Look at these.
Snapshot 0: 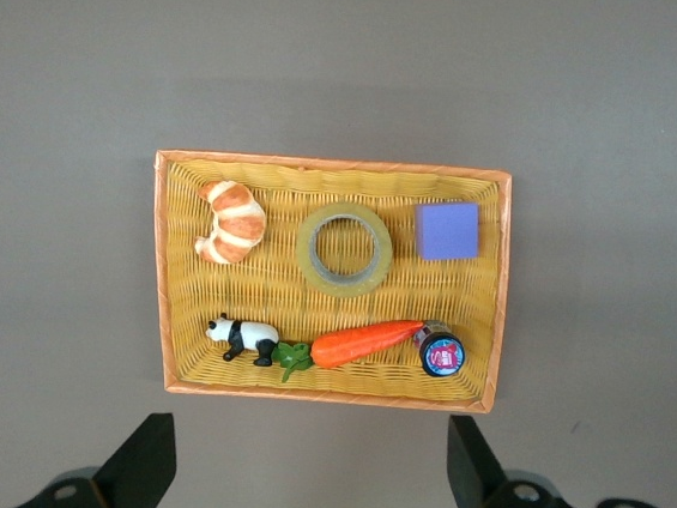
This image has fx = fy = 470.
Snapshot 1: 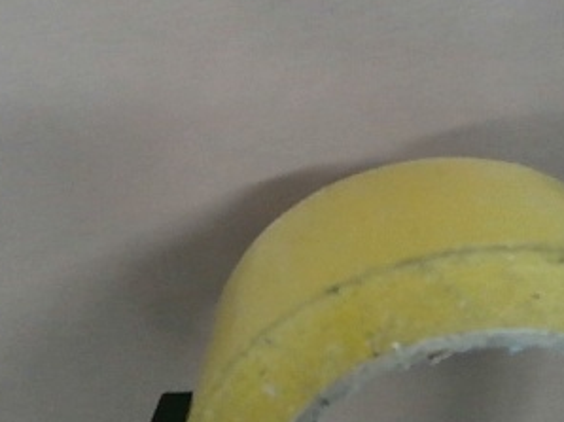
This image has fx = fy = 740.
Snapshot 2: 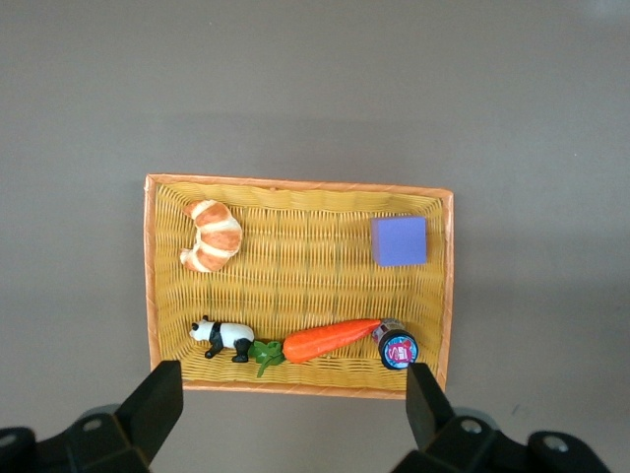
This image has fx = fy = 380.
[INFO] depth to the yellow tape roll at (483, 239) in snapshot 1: 11.2 centimetres
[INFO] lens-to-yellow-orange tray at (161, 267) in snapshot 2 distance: 51.0 centimetres
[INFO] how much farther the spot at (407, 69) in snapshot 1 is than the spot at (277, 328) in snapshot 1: 6.9 centimetres
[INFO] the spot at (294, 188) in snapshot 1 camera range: 19.0 centimetres
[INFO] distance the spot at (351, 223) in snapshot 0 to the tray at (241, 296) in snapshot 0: 16.9 centimetres
